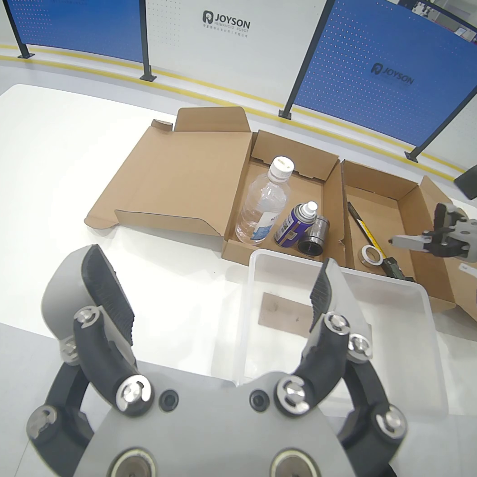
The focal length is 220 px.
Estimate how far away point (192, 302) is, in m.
0.371
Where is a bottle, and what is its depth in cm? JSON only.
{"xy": [263, 203], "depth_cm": 32.9}
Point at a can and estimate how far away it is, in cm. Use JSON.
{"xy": [295, 225], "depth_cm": 38.0}
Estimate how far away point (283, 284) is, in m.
0.408
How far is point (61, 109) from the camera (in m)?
0.555
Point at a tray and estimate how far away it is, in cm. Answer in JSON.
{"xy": [431, 325], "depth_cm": 30.7}
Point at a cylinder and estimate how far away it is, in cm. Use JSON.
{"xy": [314, 234], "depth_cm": 41.3}
